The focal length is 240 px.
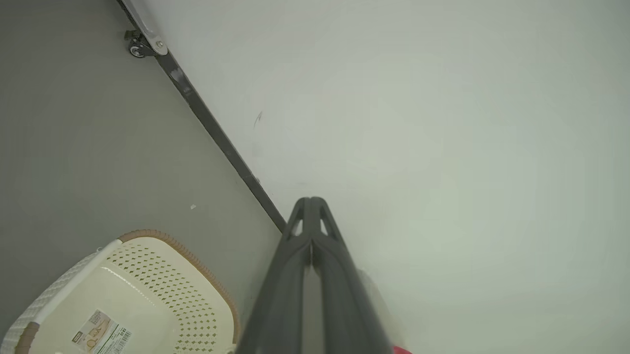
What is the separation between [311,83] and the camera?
0.613 meters

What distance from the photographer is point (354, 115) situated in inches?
25.34

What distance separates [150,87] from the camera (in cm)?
58.0

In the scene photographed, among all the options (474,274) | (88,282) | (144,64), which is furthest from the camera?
(474,274)

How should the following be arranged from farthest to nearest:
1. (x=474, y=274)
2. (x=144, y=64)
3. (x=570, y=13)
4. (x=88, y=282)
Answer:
(x=474, y=274)
(x=144, y=64)
(x=570, y=13)
(x=88, y=282)

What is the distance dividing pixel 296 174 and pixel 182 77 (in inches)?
16.67

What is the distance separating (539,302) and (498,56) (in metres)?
1.072

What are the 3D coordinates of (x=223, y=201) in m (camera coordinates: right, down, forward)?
(-0.262, 0.091, 0.699)

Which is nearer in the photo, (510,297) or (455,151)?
(455,151)

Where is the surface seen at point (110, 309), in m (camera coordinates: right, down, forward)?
(-0.333, 0.230, 0.375)

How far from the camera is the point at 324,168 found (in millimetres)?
754

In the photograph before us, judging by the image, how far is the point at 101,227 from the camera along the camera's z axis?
1.318 ft

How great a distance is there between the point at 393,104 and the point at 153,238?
1.902 ft

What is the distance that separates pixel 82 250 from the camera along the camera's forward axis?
1.205ft

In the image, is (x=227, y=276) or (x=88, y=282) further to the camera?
(x=227, y=276)

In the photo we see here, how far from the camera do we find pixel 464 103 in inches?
22.93

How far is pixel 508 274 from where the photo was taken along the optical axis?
0.891 meters

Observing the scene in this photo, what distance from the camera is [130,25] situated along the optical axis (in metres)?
0.566

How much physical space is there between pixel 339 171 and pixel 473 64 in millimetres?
432

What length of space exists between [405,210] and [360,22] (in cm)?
57.2

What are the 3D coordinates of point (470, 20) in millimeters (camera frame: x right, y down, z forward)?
(325, -312, 485)

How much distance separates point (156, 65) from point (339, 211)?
692 mm

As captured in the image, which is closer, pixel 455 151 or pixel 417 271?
pixel 455 151
